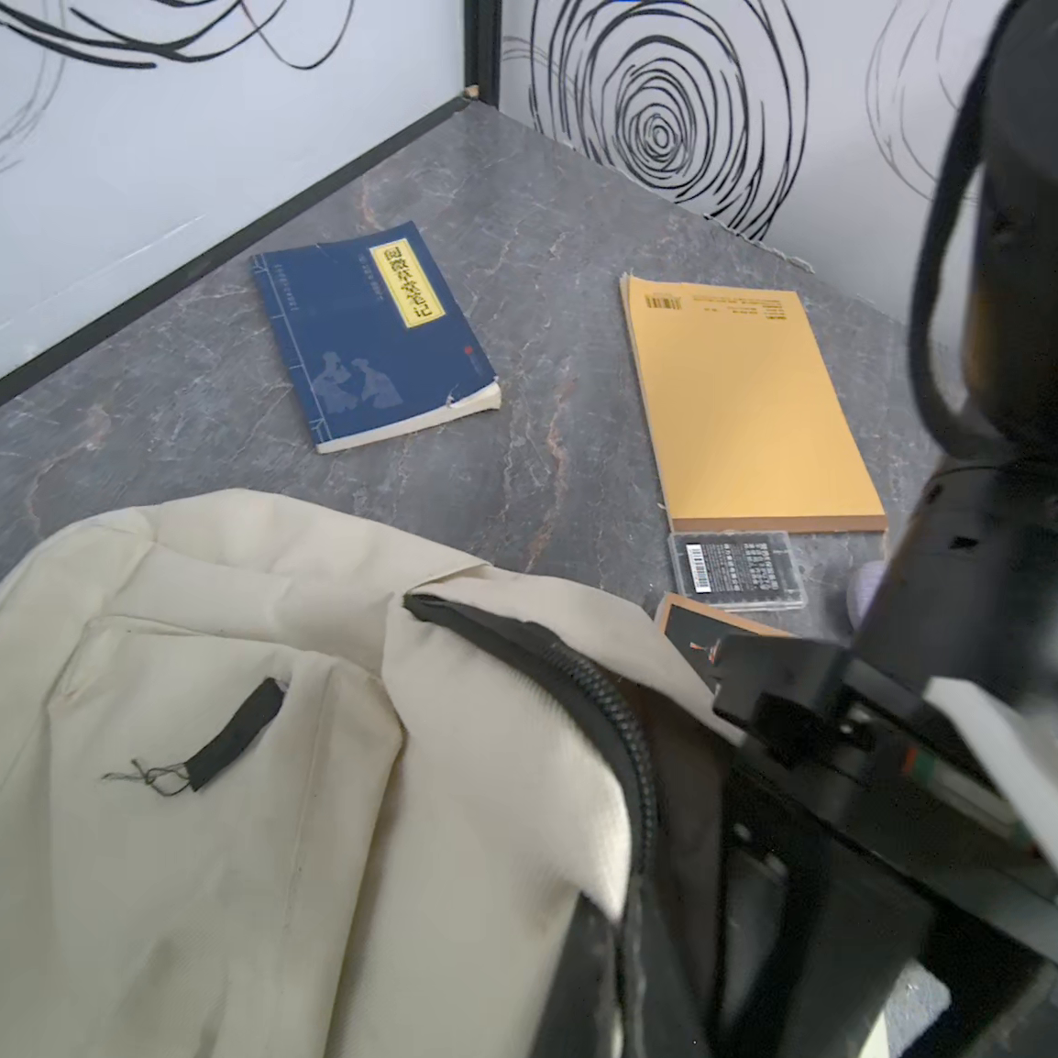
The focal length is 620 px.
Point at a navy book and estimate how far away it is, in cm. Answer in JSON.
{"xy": [391, 369], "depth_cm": 44.2}
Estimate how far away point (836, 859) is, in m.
0.113
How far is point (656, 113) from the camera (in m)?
0.651
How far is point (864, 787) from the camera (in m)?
0.113
